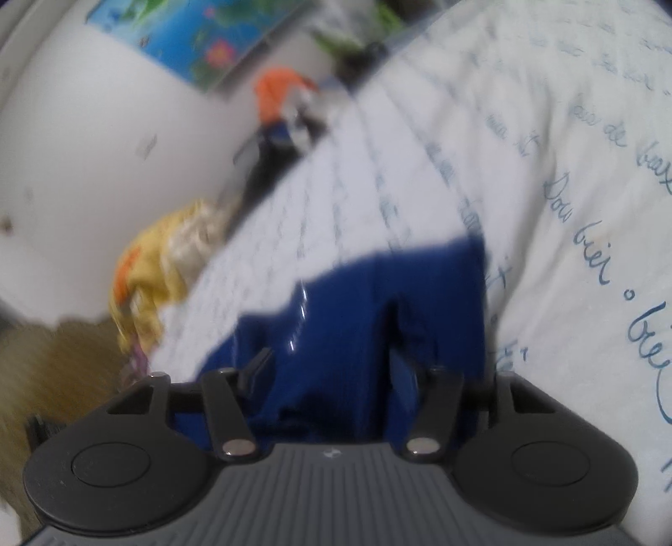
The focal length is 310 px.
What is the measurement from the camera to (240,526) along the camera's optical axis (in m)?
0.035

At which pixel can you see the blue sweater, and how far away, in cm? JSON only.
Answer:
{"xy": [357, 303], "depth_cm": 22.0}

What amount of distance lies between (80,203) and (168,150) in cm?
80.5

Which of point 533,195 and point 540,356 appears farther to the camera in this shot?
point 533,195

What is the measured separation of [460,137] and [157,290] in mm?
990

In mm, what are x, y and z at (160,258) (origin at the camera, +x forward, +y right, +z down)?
(937, -577, -77)

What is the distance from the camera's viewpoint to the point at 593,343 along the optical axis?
97mm

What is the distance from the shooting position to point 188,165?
1912 mm

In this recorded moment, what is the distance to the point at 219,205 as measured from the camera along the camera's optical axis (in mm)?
987

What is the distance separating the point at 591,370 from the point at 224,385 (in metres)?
0.138

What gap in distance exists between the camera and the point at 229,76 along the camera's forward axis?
5.758 ft

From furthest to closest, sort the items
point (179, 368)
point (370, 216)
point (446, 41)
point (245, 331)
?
point (179, 368) > point (446, 41) > point (245, 331) > point (370, 216)

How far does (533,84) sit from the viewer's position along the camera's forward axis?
0.191m

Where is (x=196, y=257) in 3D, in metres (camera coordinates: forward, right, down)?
(0.824, -0.383, -0.069)

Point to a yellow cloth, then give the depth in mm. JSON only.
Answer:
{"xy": [159, 261], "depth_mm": 950}

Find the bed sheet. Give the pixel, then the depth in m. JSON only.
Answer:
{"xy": [546, 167], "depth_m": 0.154}

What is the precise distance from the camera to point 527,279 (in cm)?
14.0

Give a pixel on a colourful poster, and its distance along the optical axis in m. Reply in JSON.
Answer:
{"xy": [193, 33], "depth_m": 1.518}

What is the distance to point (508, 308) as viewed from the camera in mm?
142

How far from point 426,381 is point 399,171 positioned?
251 mm

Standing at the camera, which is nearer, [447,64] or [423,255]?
[423,255]
